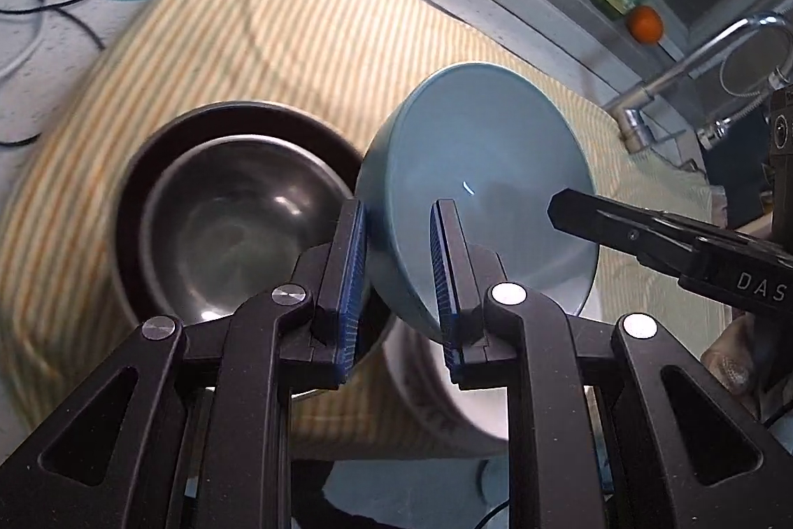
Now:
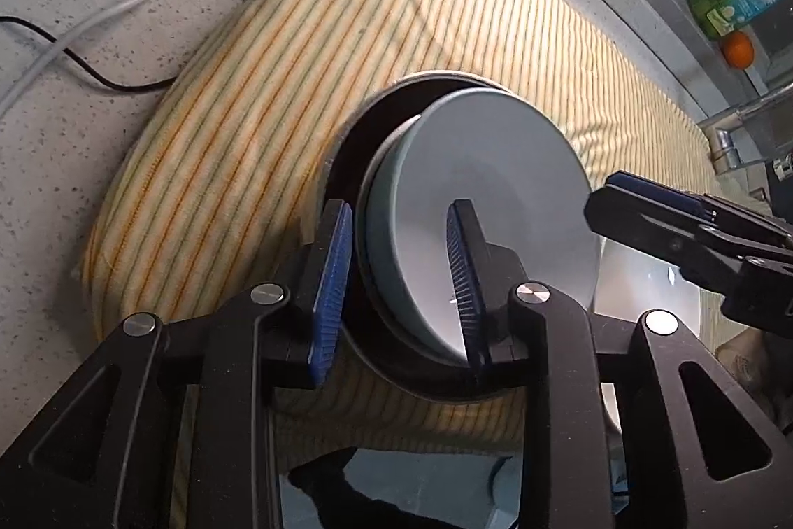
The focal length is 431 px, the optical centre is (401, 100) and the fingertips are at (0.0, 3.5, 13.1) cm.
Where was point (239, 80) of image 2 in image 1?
[87, 128]
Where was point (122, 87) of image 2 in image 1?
[7, 144]
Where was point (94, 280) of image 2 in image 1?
out of view
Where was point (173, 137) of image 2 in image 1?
[37, 182]
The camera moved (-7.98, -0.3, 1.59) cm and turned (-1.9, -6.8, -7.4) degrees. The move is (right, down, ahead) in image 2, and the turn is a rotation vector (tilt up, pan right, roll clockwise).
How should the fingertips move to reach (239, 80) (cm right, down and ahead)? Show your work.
Match in image 1: (87, 128)
Lens distortion: too large to triangulate
Depth by eye ≈ 21.7 cm
Right of the camera ≈ -8.6 cm
Down from the camera ≈ -1.1 cm
From the fingertips = (right, down, depth) - fingertips = (-8.6, -1.1, 21.7) - (0.0, 3.5, 13.1) = (-8.6, -4.6, 8.6) cm
Between the fingers? no
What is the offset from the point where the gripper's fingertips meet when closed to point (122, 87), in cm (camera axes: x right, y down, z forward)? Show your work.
Match in image 1: (7, 144)
Lens distortion: too large to triangulate
Depth by eye ≈ 20.6 cm
Right of the camera ≈ -15.7 cm
Down from the camera ≈ -0.7 cm
From the fingertips = (right, down, depth) - fingertips = (-15.7, -0.7, 20.6) - (0.0, 3.5, 13.1) = (-15.7, -4.2, 7.5) cm
Between the fingers? no
